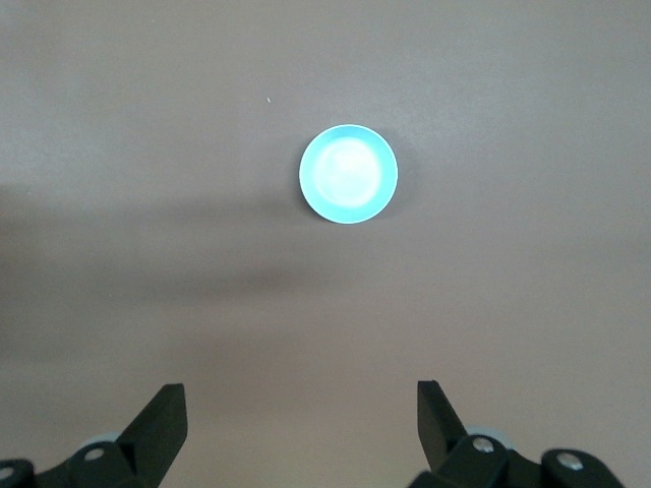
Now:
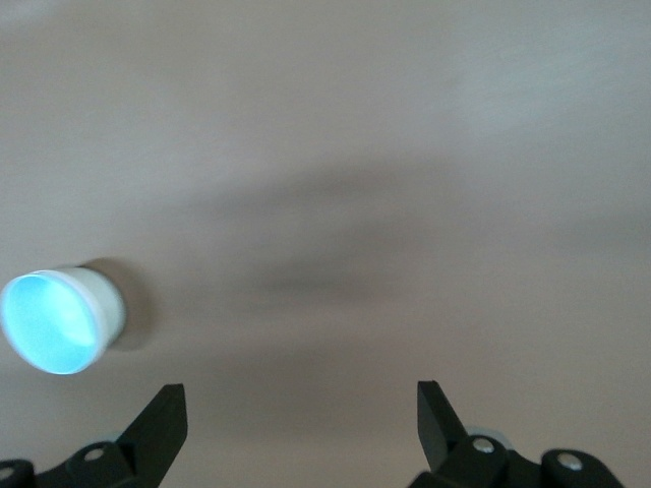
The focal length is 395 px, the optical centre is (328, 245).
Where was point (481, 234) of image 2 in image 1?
[245, 214]
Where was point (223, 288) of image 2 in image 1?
[57, 241]
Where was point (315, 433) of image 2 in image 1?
[126, 360]
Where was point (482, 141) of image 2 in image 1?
[246, 154]
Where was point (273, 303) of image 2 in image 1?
[98, 254]
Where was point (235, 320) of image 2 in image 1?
[66, 267]
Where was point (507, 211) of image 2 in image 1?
[260, 200]
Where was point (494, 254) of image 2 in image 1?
[253, 228]
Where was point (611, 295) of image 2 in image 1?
[320, 259]
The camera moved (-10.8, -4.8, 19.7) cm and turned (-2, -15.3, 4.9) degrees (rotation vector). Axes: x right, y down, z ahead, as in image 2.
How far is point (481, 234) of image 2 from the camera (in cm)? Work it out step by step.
Match in image 1: (245, 214)
Lens distortion: small
With the camera's turn undone = (245, 214) rotated by (2, 15.3, -4.9) degrees = (349, 203)
Disparity in x = 349 − 481 = -132 px
Pixels from centre = 349 − 328 = 21 px
Depth = (focal length × move right − pixels from centre × move ahead) / disparity = (395 × (-10.8) − 21 × 19.7) / (-132) = (-4266 − 413.7) / (-132) = -4679.7 / (-132) = 35.5 cm
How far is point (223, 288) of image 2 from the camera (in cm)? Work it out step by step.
Match in image 1: (57, 241)
Lens distortion: small
With the camera's turn undone = (57, 241) rotated by (2, 15.3, -4.9) degrees = (191, 245)
Disparity in y = 245 − 288 = -43 px
Pixels from centre = 245 − 245 = 0 px
Depth = (focal length × move down − pixels from centre × move ahead) / disparity = (395 × (-4.8) − 0 × 19.7) / (-43) = (-1896 − 0) / (-43) = -1896 / (-43) = 44.1 cm
